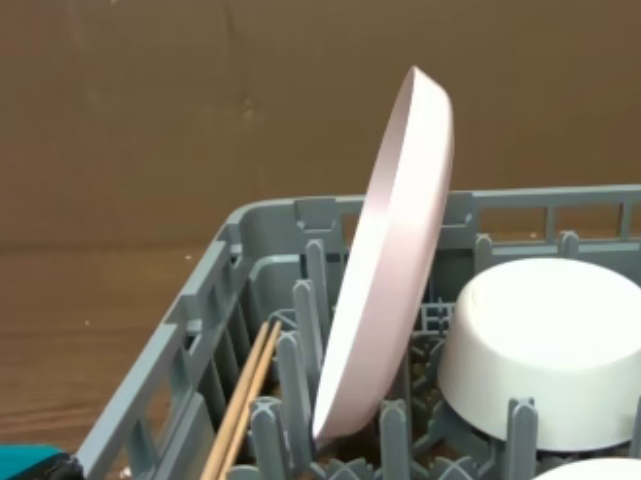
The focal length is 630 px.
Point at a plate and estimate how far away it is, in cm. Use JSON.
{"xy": [406, 191], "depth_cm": 22.9}
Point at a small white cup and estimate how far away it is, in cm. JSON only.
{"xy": [554, 337], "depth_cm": 28.9}
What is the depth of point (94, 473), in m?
0.222
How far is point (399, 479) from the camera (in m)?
0.259
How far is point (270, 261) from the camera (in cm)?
45.1
